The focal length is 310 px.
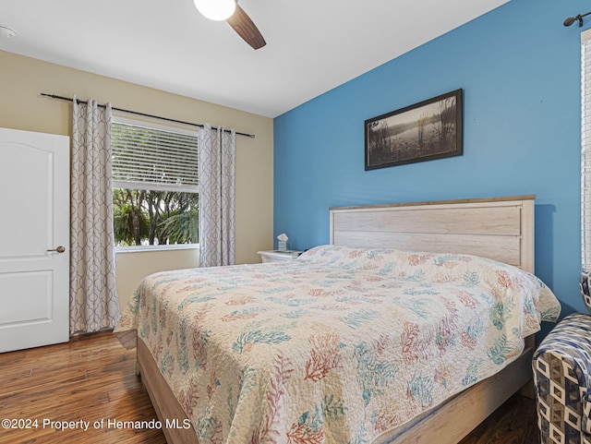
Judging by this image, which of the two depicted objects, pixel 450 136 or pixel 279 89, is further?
pixel 279 89

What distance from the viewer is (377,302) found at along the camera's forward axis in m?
1.39

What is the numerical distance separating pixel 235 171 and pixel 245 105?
0.87m

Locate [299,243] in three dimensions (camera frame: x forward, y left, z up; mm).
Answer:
(4098, -54, -278)

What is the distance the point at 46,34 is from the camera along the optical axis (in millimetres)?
2533

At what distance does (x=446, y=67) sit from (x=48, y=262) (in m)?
3.85

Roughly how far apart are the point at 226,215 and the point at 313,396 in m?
3.25

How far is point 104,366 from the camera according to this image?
2.42m

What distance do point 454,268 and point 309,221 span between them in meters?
2.19

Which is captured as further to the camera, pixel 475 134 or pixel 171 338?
pixel 475 134

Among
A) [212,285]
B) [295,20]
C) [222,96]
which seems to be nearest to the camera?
[212,285]

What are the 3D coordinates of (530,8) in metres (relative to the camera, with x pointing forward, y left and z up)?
(2.08, -1.56, 1.42)

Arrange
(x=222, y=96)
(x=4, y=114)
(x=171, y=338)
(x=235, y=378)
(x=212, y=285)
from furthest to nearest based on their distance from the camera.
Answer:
(x=222, y=96) > (x=4, y=114) > (x=212, y=285) > (x=171, y=338) > (x=235, y=378)

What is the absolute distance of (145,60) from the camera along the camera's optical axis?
293cm

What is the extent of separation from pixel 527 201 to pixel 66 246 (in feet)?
12.3

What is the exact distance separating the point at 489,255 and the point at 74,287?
357 centimetres

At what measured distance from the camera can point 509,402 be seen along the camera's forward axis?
1952 millimetres

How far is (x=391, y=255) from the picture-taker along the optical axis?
236 centimetres

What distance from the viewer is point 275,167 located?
4.55 m

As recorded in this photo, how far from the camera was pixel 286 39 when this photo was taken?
2.60 m

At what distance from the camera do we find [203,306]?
4.39 ft

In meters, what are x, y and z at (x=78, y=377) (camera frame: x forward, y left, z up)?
(2.25, 1.56, -1.12)

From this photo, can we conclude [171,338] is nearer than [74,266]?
Yes
